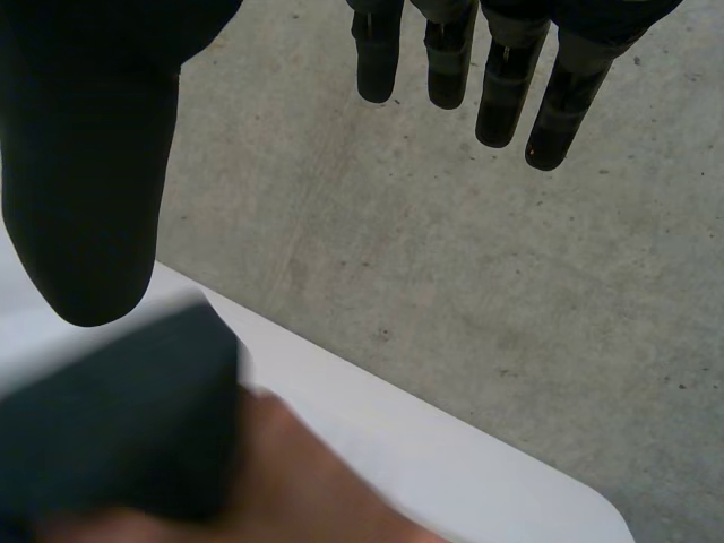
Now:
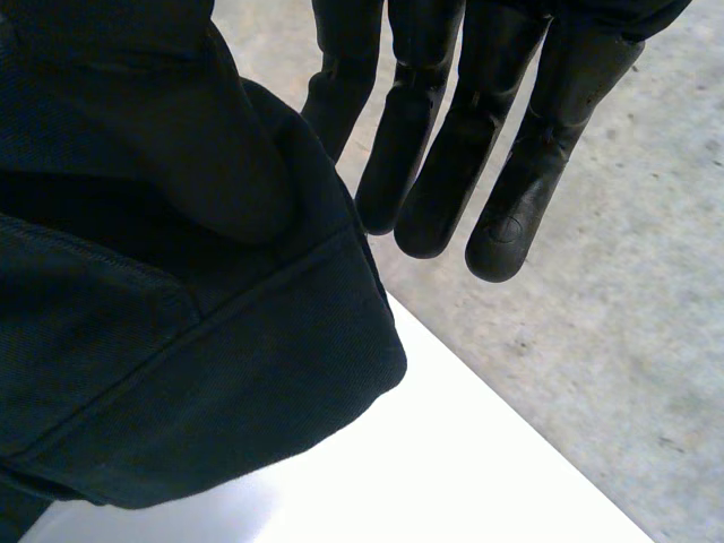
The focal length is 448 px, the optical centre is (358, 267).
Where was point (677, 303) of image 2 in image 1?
[479, 267]
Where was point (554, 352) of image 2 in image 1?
[409, 330]
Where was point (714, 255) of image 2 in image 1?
[490, 225]
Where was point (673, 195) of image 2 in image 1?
[451, 188]
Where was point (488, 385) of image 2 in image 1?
[369, 372]
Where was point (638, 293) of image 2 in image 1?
[451, 267]
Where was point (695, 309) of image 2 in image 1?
[491, 268]
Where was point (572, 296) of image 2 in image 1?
[408, 283]
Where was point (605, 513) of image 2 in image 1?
[476, 441]
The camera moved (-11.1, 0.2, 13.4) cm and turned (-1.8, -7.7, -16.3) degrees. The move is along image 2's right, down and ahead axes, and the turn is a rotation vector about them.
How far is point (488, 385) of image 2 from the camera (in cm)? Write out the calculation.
Same point in image 1: (369, 372)
Lens distortion: small
Corrected for the turn = (369, 372) rotated by (1.8, 7.7, 16.3) degrees = (401, 366)
Disparity in x = 401 - 488 = -87 px
Pixels from centre = 401 - 358 = 43 px
Depth = (focal length × move right - pixels from centre × move ahead) / disparity = (448 × (-11.1) - 43 × 13.4) / (-87) = (-4972.8 - 576.2) / (-87) = -5549 / (-87) = 63.8 cm
